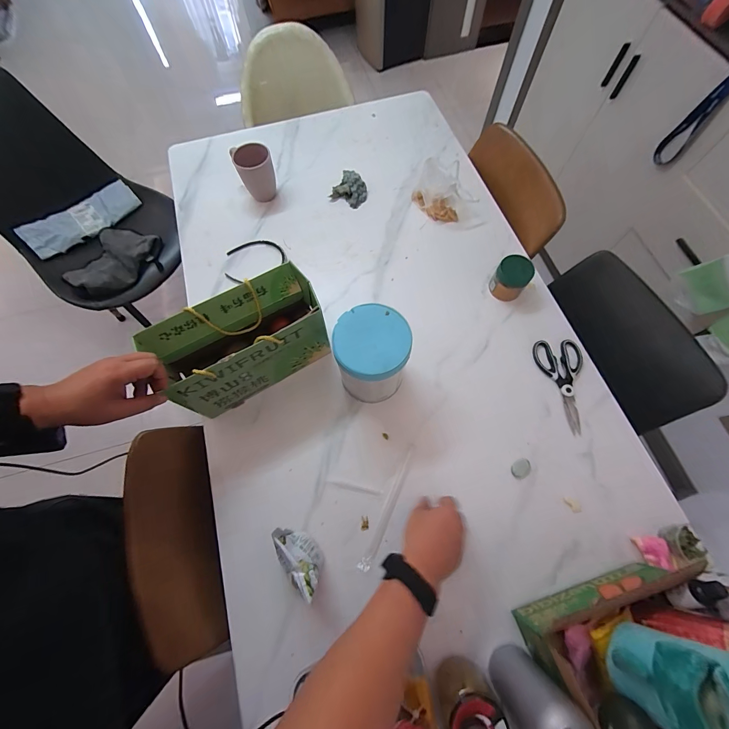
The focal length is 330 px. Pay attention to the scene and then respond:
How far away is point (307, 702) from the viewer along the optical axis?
12.72 inches

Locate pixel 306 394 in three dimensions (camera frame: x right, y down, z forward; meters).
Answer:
(-0.128, 0.065, 0.713)

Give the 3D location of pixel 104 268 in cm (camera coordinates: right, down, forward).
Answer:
(-87.8, -32.5, 110.0)

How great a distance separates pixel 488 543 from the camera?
1.903 feet

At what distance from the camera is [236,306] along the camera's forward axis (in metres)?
0.57

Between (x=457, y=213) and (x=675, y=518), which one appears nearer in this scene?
(x=675, y=518)

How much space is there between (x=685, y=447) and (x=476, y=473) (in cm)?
94.1

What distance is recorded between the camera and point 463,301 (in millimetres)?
752

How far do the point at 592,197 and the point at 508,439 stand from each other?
3.868 feet

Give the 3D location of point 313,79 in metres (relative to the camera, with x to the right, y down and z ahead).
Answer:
(-0.163, -0.920, 1.053)

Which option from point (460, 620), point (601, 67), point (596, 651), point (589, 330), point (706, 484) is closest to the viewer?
point (596, 651)

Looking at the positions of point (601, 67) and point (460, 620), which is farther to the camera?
point (601, 67)

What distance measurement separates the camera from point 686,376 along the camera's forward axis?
0.62m

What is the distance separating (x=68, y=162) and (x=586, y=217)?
186.9 centimetres

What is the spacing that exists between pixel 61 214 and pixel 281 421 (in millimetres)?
1103

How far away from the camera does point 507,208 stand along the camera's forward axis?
0.83 meters

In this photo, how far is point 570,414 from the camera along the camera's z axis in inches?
25.05

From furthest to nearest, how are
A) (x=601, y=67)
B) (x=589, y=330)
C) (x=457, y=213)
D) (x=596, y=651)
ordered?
1. (x=601, y=67)
2. (x=457, y=213)
3. (x=589, y=330)
4. (x=596, y=651)

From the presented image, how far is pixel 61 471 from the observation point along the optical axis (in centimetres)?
60.9

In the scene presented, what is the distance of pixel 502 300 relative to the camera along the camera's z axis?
727 mm

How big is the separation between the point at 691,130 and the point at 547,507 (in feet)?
3.65

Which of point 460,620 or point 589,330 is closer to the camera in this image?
point 460,620

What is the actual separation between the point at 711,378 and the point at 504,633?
0.58 m
